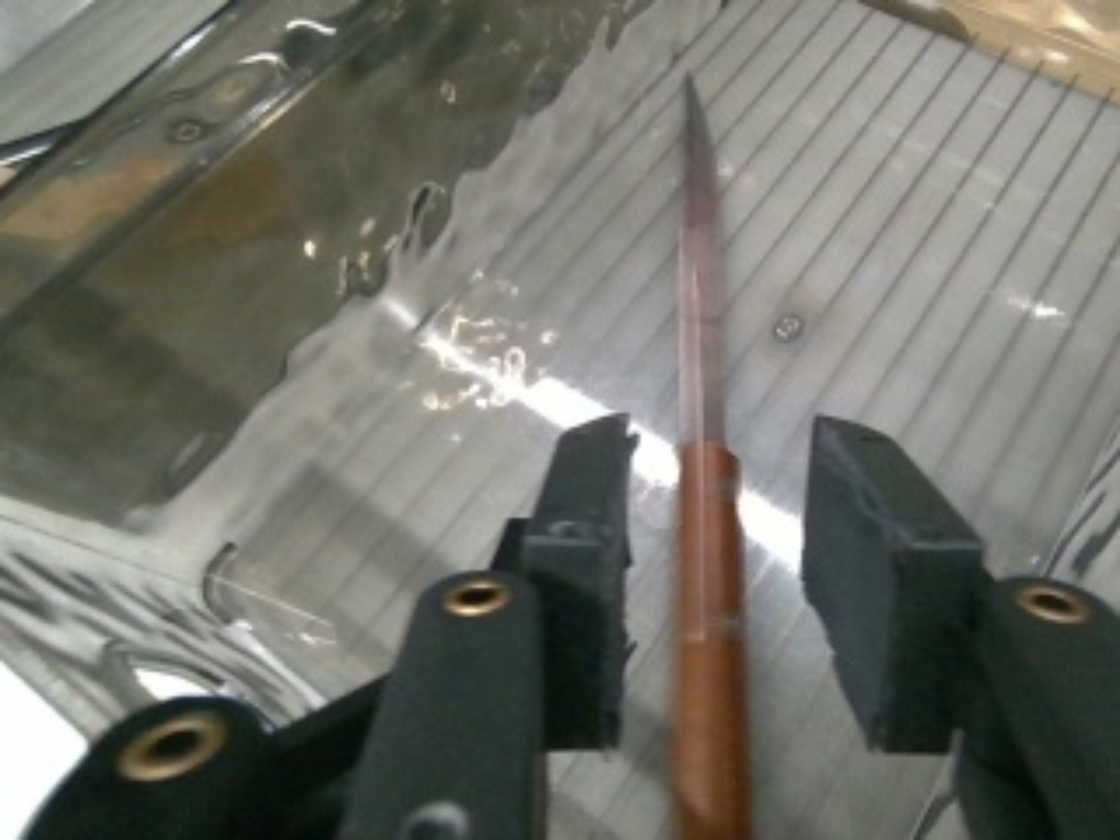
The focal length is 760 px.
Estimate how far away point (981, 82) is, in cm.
21.5
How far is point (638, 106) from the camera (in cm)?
21.4
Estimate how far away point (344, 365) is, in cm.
17.1
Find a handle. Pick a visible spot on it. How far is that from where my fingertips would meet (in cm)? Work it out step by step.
Where the fingertips would meet: pixel (703, 464), depth: about 11.2 cm
Handle: pixel (712, 771), depth: about 14.1 cm
Ahead = object depth - fingertip depth = 14.1 - 11.2 = 2.9 cm
Right of the fingertips: about 0.4 cm
Down from the fingertips: about 5.9 cm
Total distance = sqrt(ahead^2 + right^2 + down^2) = sqrt(2.9^2 + 0.4^2 + 5.9^2) = 6.6 cm
